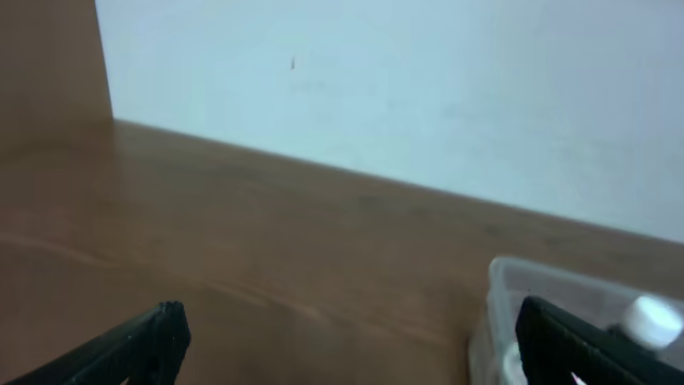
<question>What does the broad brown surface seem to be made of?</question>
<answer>Wood, or something wood-like</answer>
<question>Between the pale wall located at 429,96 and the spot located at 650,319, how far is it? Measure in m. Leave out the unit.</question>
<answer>0.409</answer>
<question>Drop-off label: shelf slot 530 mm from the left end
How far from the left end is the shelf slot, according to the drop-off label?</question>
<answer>530 mm</answer>
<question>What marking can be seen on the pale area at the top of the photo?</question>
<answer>There is a small dark speck on it.</answer>
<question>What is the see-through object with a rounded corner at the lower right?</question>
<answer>A clear bin or container</answer>
